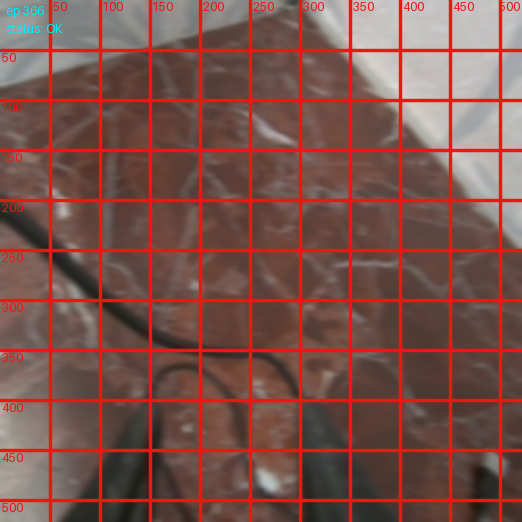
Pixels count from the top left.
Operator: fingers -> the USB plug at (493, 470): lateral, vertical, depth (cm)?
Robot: right 23.5, down 23.3, forward 11.2
